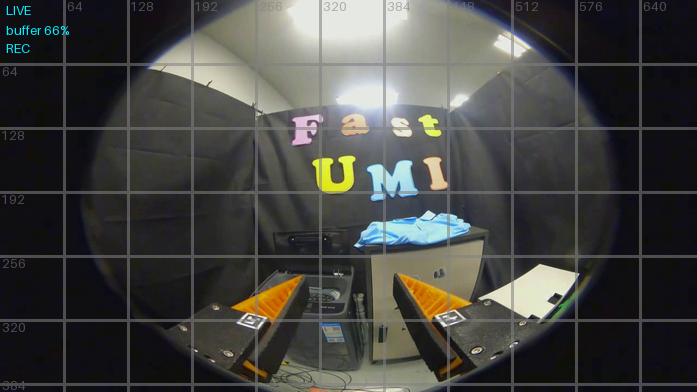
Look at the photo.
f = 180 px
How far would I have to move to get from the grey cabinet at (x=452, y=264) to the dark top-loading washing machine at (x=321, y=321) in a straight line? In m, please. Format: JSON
{"result_m": 0.423}
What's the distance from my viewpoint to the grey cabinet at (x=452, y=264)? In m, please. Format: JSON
{"result_m": 0.443}
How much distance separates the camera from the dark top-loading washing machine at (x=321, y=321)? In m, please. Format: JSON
{"result_m": 0.381}
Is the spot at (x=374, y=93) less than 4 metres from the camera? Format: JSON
{"result": true}
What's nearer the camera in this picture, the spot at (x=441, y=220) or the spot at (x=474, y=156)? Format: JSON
{"result": "spot at (x=441, y=220)"}
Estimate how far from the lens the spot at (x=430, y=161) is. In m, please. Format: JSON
{"result_m": 1.277}
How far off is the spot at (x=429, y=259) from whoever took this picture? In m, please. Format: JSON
{"result_m": 0.450}
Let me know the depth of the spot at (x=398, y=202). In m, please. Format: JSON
{"result_m": 1.259}
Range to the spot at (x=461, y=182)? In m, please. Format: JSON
{"result_m": 1.236}
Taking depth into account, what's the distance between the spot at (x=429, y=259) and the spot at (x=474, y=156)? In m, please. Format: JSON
{"result_m": 1.154}
